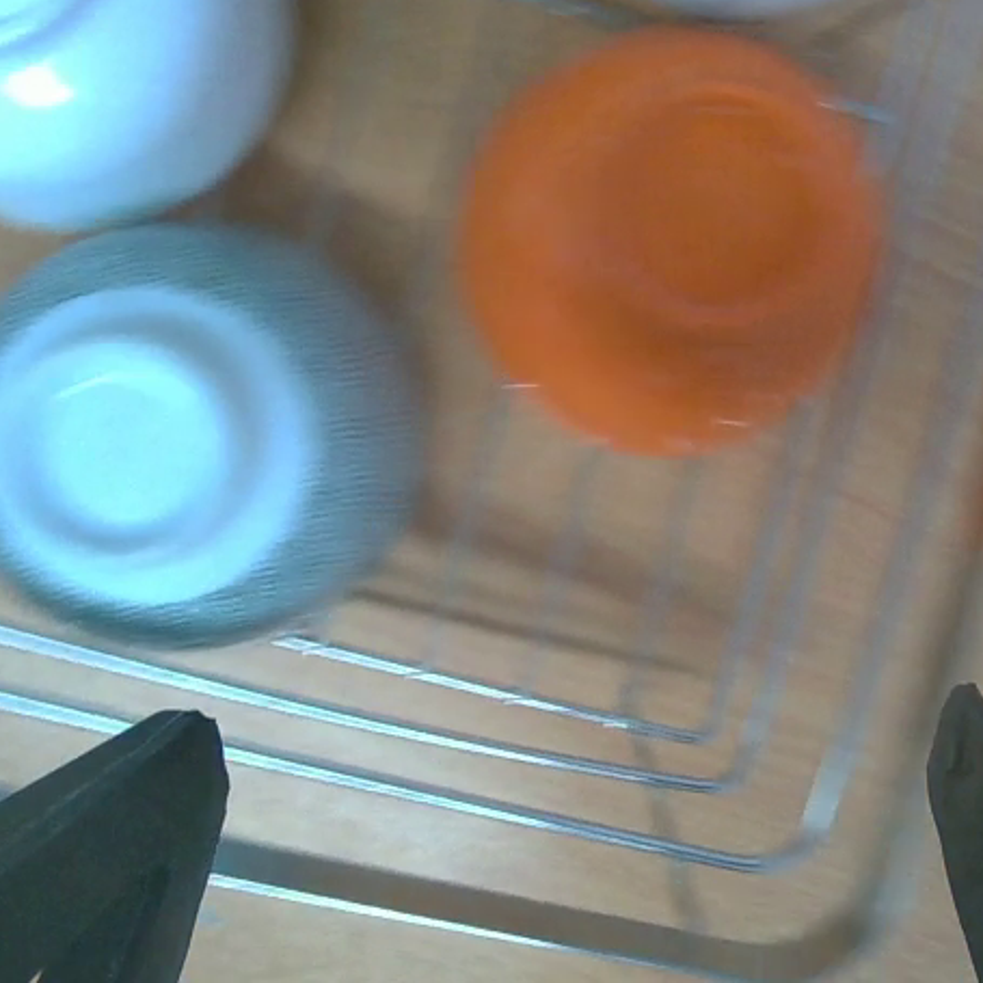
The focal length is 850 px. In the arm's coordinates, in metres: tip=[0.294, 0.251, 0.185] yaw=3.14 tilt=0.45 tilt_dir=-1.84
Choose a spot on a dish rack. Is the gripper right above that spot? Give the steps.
Dish rack: at (649, 681)
Spot straight below the gripper: (509, 556)
Error right in the image ≈ 0.045 m
Error up in the image ≈ -0.042 m
Image right, in the arm's axes = (cos(yaw), sin(yaw)) = (cos(3.14), sin(3.14)) = (-1.000, 0.002)
Image up, in the arm's axes = (-sin(yaw), cos(yaw)) = (-0.002, -1.000)
Move = error right × image right + error up × image up = 0.045 × (-1.000, 0.002) + (-0.042) × (-0.002, -1.000) = (-0.045, 0.042) m
Goal = tip + move = (0.294, 0.251) + (-0.045, 0.042) = (0.249, 0.293) m
Distance to move = √((-0.045)² + 0.042²) = 0.062 m
Lined up (within 0.02 m)? 0.062 ≥ 0.02, so no
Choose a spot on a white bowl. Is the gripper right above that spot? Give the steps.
White bowl: at (182, 431)
Spot straight below the gripper: (509, 556)
Error right in the image ≈ -0.073 m
Error up in the image ≈ 0.039 m
Image right, in the arm's axes = (cos(yaw), sin(yaw)) = (cos(3.14), sin(3.14)) = (-1.000, 0.002)
Image up, in the arm's axes = (-sin(yaw), cos(yaw)) = (-0.002, -1.000)
Move = error right × image right + error up × image up = -0.073 × (-1.000, 0.002) + 0.039 × (-0.002, -1.000) = (0.073, -0.039) m
Goal = tip + move = (0.294, 0.251) + (0.073, -0.039) = (0.367, 0.212) m
Distance to move = √(0.073² + (-0.039)²) = 0.083 m
Lined up (within 0.02 m)? 0.083 ≥ 0.02, so no
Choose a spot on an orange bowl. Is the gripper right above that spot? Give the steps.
Orange bowl: at (672, 227)
Spot straight below the gripper: (509, 556)
Error right in the image ≈ 0.033 m
Error up in the image ≈ 0.084 m
Image right, in the arm's axes = (cos(yaw), sin(yaw)) = (cos(3.14), sin(3.14)) = (-1.000, 0.002)
Image up, in the arm's axes = (-sin(yaw), cos(yaw)) = (-0.002, -1.000)
Move = error right × image right + error up × image up = 0.033 × (-1.000, 0.002) + 0.084 × (-0.002, -1.000) = (-0.033, -0.084) m
Goal = tip + move = (0.294, 0.251) + (-0.033, -0.084) = (0.261, 0.167) m
Distance to move = √((-0.033)² + (-0.084)²) = 0.090 m
Lined up (within 0.02 m)? 0.090 ≥ 0.02, so no
